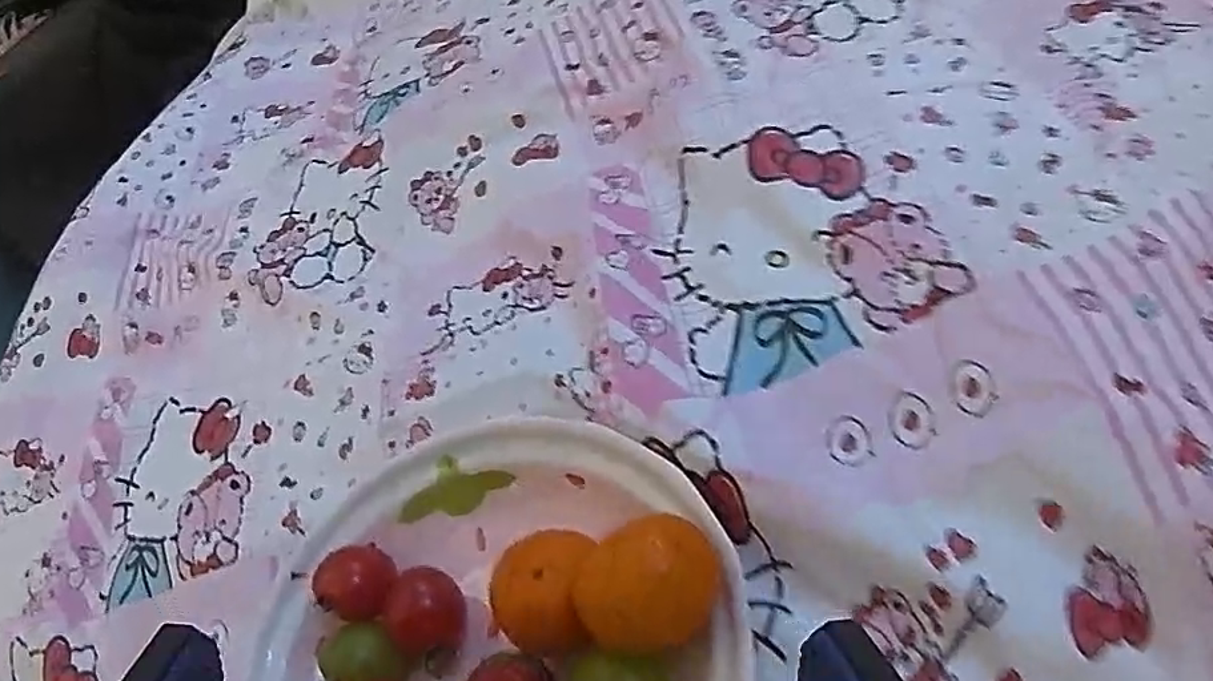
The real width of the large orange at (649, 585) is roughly forty-five millimetres.
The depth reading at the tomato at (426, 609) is two hundred eighty-eight millimetres.
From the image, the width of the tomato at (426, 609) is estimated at thirty millimetres.
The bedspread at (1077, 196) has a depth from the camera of two hundred thirty-four millimetres.
